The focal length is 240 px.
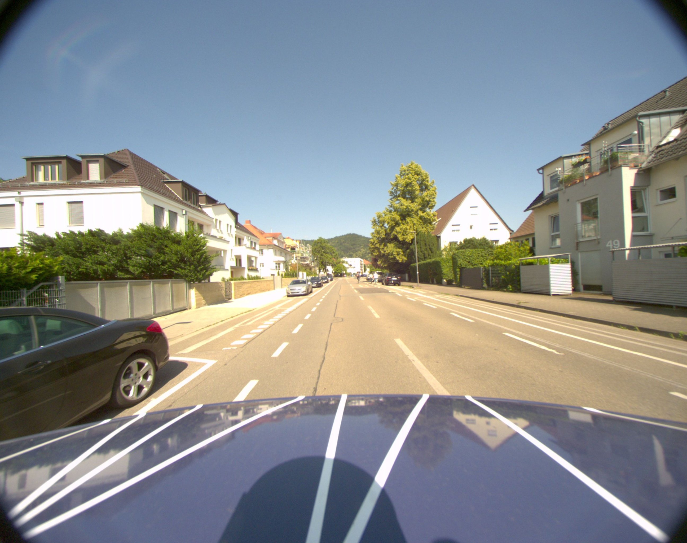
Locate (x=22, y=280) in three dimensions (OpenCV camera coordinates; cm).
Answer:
(-810, 16, 607)

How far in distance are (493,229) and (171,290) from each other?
1715 inches

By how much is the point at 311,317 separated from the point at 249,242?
97.1 ft

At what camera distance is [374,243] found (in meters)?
39.3

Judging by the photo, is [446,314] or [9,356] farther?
[446,314]

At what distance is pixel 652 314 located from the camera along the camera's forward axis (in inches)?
307

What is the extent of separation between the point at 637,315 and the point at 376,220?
3359 cm

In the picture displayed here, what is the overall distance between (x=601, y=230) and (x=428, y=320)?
12039mm

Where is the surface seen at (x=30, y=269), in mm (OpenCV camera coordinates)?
(-8041, -120, 6174)

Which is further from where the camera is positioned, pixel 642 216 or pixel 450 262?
pixel 450 262

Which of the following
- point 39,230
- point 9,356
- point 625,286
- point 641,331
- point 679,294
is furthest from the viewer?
point 39,230

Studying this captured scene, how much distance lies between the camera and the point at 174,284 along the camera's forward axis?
11523 mm

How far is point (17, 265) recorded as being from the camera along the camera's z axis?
235 inches

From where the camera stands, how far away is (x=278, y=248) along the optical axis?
5541 cm

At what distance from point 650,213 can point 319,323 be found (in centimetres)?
1686

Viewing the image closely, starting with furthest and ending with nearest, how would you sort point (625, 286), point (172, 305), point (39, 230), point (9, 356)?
1. point (39, 230)
2. point (172, 305)
3. point (625, 286)
4. point (9, 356)

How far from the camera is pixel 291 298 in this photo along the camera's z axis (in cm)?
1892

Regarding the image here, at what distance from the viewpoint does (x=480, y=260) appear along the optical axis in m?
20.8

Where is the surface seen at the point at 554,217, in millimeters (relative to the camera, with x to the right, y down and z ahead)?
(14996, -4068, 17294)

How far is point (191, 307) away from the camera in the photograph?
41.4 ft

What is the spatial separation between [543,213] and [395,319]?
56.7ft

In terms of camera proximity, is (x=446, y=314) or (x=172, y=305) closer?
(x=446, y=314)

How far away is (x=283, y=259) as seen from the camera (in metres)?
53.2
